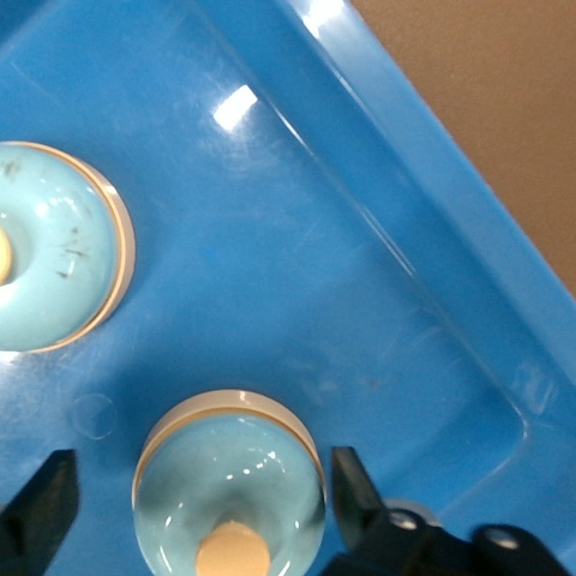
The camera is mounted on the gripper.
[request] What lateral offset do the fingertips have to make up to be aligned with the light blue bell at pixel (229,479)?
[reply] That's 0.9 cm right.
